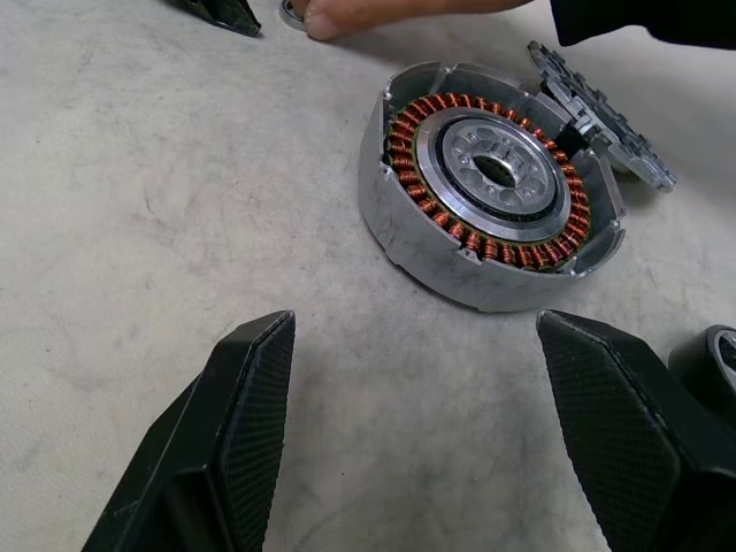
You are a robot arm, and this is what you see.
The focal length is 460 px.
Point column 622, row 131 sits 20 cm from the camera.
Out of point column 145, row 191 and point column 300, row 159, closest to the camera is point column 145, row 191.
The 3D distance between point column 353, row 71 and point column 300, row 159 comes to 6 cm.
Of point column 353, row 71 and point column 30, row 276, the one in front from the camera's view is point column 30, row 276.
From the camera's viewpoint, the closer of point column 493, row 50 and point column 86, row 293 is point column 86, row 293.
